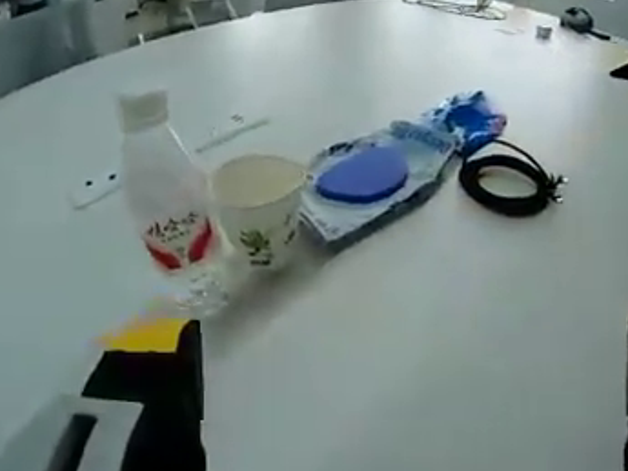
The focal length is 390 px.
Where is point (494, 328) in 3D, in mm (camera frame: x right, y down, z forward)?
(132, 77, 267)

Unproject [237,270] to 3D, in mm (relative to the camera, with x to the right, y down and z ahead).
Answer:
(-67, 31, 328)

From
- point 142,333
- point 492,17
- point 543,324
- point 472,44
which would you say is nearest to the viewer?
point 142,333

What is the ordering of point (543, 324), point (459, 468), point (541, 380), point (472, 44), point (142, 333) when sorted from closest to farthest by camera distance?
point (142, 333)
point (459, 468)
point (541, 380)
point (543, 324)
point (472, 44)

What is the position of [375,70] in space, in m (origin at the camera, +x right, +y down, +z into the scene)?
(0.109, -0.308, 0.663)

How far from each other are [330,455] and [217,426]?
74 mm

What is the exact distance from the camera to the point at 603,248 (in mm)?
309

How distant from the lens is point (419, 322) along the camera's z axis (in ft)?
0.921

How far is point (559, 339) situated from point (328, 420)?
0.604ft

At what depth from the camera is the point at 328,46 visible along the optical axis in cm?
77.1

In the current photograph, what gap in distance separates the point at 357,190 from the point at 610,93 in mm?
681

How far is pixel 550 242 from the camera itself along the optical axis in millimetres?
324

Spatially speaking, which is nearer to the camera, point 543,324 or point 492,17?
point 543,324

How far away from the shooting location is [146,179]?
8.13 inches

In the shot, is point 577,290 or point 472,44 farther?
point 472,44

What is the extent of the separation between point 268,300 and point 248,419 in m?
0.100

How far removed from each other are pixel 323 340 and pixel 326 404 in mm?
51

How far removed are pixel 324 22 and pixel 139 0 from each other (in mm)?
5122

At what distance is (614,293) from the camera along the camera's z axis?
26.7cm

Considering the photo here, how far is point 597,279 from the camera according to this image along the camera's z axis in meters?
0.283

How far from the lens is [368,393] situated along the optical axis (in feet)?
0.797

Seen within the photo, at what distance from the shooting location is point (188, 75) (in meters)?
0.660

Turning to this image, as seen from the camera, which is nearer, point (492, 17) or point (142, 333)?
point (142, 333)
